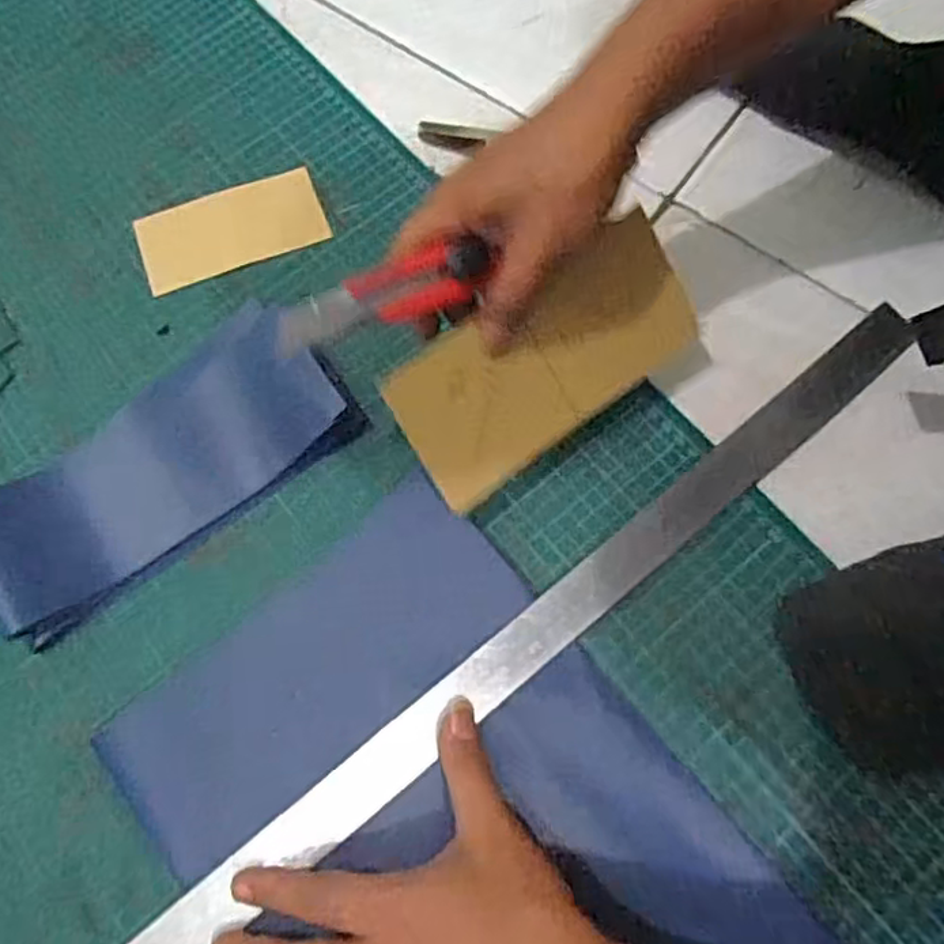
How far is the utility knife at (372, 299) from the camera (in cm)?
38.1
